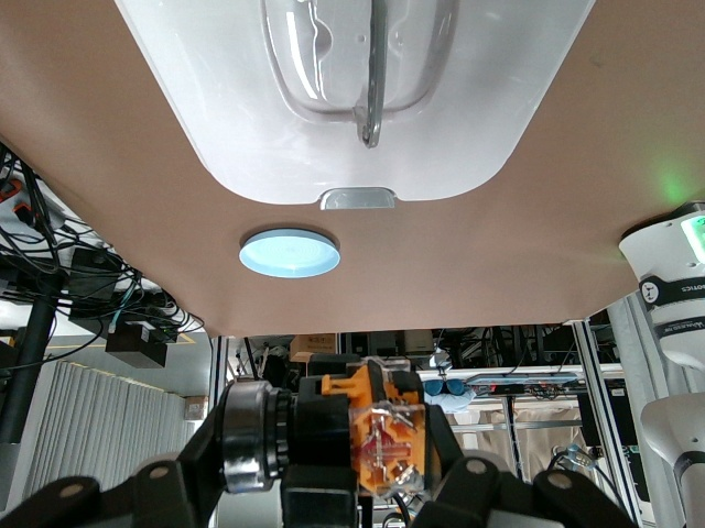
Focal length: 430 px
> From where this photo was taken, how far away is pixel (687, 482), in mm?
about 609 mm
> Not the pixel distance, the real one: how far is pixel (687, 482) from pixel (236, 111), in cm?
about 76.9 cm
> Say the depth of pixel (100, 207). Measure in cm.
about 64.0 cm
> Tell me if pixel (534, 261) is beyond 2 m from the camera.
no
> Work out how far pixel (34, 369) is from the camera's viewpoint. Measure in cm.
about 83.4 cm
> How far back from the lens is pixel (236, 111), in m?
about 0.268 m
